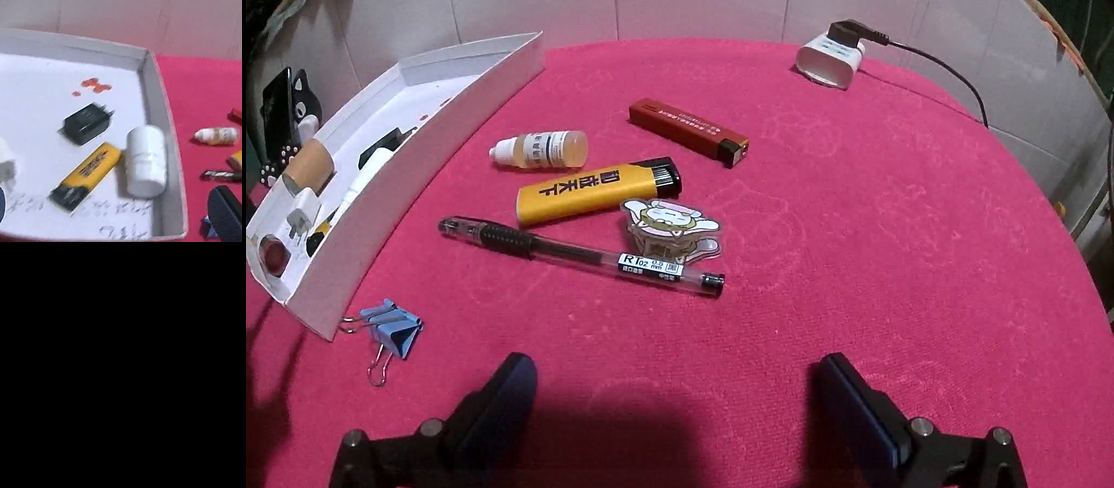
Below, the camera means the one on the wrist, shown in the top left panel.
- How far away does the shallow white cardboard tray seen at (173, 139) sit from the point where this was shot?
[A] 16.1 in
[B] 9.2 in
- B
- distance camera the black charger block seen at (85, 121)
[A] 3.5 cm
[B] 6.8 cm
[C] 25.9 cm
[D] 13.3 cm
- C
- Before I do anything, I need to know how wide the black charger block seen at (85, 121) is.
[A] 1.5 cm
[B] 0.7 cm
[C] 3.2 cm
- C
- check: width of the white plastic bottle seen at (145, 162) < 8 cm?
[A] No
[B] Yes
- B
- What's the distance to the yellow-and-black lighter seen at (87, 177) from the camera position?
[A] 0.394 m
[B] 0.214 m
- B
